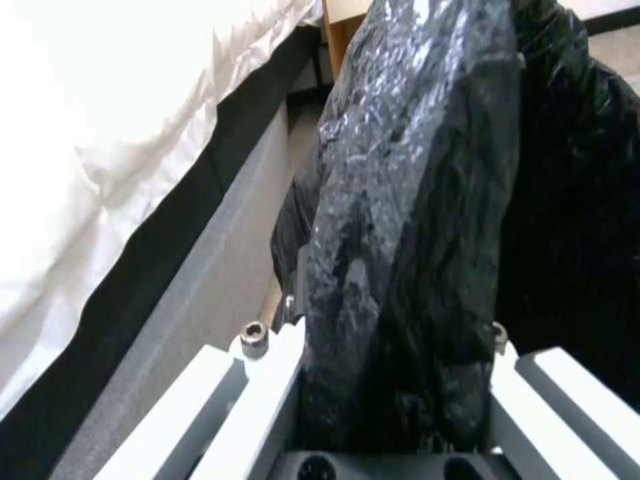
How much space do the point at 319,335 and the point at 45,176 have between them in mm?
272

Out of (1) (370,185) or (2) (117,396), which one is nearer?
(1) (370,185)

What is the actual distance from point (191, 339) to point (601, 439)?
0.453 meters

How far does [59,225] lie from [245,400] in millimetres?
265

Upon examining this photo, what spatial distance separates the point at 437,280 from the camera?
2.51 inches

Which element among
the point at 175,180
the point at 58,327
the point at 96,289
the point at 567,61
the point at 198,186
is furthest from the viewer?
the point at 198,186

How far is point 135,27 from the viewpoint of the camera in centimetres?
32.1

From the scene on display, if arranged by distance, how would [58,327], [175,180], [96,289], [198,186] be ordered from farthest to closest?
[198,186], [175,180], [96,289], [58,327]

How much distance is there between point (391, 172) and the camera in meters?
0.063

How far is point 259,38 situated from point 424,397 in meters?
0.672

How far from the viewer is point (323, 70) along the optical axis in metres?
1.416

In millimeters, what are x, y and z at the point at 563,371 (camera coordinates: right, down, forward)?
(56, 23, 74)

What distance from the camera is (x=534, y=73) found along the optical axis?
6.18 inches

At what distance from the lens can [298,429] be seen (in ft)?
0.258

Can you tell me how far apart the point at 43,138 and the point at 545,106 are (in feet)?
1.089

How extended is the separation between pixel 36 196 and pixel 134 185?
11.6 centimetres

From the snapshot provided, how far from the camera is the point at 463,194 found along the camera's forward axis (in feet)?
0.200

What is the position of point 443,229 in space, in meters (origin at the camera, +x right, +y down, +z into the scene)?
(0.024, -0.001, 0.062)

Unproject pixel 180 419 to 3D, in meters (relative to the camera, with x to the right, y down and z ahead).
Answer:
(-0.029, 0.028, 0.067)

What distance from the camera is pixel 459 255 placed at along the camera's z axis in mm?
63

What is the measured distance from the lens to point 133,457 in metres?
0.060

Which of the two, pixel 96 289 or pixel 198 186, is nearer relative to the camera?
pixel 96 289
